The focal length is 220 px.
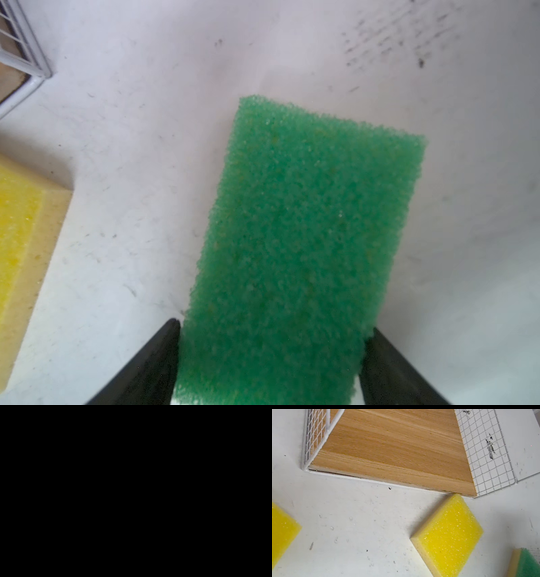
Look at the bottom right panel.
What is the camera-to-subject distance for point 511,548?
1.488 feet

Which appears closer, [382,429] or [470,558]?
[382,429]

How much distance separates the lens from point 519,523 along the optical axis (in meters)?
0.498

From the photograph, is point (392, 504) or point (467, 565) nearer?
point (392, 504)

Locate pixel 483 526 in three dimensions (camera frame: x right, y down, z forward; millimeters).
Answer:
(126, 51, 427)

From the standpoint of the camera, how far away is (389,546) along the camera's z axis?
11.49 inches

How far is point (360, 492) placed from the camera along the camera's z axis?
28.7 cm

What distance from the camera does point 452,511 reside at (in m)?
0.355

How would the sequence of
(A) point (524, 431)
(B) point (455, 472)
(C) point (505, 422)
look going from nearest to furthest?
1. (B) point (455, 472)
2. (C) point (505, 422)
3. (A) point (524, 431)

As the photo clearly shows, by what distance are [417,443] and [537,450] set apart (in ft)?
1.471

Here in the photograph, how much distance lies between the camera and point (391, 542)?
296 millimetres

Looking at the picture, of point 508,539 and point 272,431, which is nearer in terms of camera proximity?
point 272,431

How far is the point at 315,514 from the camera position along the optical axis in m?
0.241

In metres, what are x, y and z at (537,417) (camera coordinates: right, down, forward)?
(0.415, -0.236, 0.820)

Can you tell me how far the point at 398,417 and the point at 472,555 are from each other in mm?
232

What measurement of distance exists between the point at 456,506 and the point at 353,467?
0.568 ft

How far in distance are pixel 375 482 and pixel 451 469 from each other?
0.149 m

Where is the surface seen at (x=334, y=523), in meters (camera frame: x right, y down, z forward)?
(-0.085, 0.033, 0.252)

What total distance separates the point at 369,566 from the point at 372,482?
0.101 meters

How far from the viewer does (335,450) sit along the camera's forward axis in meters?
0.264

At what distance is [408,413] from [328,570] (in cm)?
26.6

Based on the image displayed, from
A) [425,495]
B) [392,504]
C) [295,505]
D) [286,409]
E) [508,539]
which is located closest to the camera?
[295,505]

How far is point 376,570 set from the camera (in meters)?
0.270
